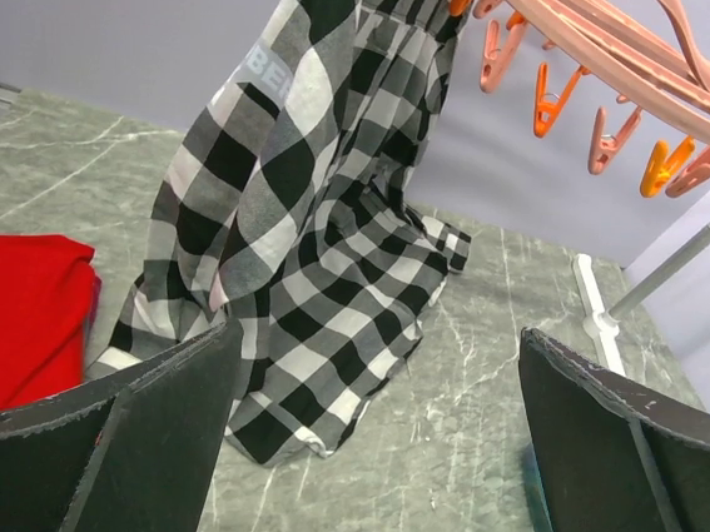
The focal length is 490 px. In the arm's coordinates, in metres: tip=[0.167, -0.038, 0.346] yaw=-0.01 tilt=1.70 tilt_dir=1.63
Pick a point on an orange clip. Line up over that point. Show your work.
Orange clip: pixel (664, 165)
Spot straight below the gripper: below the picture
Gap right in the picture ≈ 0.252 m
Gap up in the picture ≈ 0.287 m
Picture right, in the arm's axes = (cos(yaw), sin(yaw)) = (cos(-0.01), sin(-0.01)) = (1.000, -0.010)
Picture up, in the arm's axes = (-sin(yaw), cos(yaw)) = (0.010, 1.000)
Move = gap right * picture right + gap up * picture up = 0.252 * (1.000, -0.010) + 0.287 * (0.010, 1.000) = (0.255, 0.284) m
New position = tip + move = (0.167, -0.038) + (0.255, 0.284) = (0.422, 0.246) m
Length of the move = sqrt(0.255^2 + 0.284^2) = 0.382 m
Already lined up (within 0.02 m)? 0.382 >= 0.02, so no
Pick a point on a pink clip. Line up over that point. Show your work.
Pink clip: pixel (703, 165)
Spot straight below the gripper: below the picture
Gap right in the picture ≈ 0.294 m
Gap up in the picture ≈ 0.300 m
Picture right, in the arm's axes = (cos(yaw), sin(yaw)) = (cos(-0.01), sin(-0.01)) = (1.000, -0.010)
Picture up, in the arm's axes = (-sin(yaw), cos(yaw)) = (0.010, 1.000)
Move = gap right * picture right + gap up * picture up = 0.294 * (1.000, -0.010) + 0.300 * (0.010, 1.000) = (0.297, 0.297) m
New position = tip + move = (0.167, -0.038) + (0.297, 0.297) = (0.464, 0.259) m
Length of the move = sqrt(0.297^2 + 0.297^2) = 0.420 m
Already lined up (within 0.02 m)? 0.420 >= 0.02, so no
